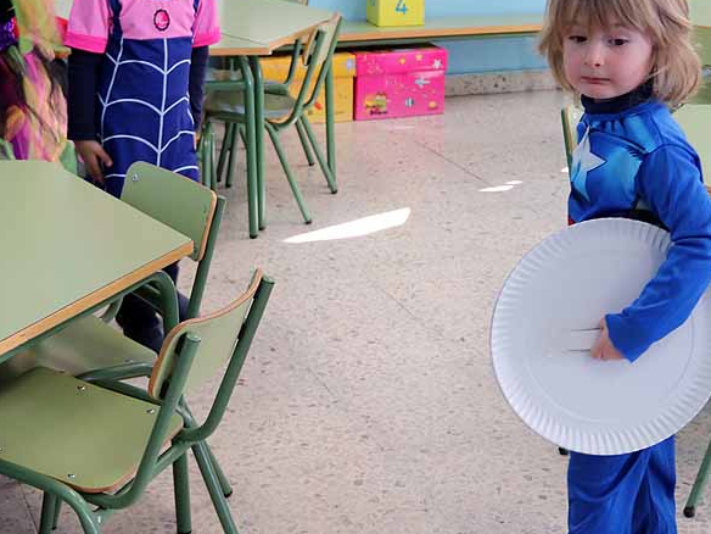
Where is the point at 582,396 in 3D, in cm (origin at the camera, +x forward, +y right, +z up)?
(210, 37, -21)

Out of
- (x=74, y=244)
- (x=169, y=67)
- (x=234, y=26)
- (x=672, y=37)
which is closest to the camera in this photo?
(x=672, y=37)

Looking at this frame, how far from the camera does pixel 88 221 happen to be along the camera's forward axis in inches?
99.7

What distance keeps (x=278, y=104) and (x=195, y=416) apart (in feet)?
6.37

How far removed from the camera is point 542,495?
2.87 metres

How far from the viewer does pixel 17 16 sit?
344 centimetres

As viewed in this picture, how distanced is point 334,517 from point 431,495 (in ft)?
0.77

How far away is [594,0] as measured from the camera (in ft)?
6.59

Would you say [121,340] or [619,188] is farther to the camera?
[121,340]

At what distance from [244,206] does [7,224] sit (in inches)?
92.5

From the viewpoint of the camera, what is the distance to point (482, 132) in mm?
5984

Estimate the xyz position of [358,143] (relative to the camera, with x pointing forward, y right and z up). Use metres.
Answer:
(5.73, 0.01, 0.54)

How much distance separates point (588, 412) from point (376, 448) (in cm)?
106

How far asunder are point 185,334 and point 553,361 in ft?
1.95

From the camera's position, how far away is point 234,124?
4745mm

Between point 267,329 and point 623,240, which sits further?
point 267,329

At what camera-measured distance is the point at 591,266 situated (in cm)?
208

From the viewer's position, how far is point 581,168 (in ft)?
6.97

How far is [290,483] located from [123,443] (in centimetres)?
72

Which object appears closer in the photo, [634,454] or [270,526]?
[634,454]

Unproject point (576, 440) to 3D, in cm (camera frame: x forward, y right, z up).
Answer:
(210, 36, -28)

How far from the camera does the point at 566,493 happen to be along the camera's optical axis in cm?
287

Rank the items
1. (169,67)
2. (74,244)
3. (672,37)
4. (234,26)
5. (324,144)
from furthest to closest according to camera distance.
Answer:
(324,144)
(234,26)
(169,67)
(74,244)
(672,37)
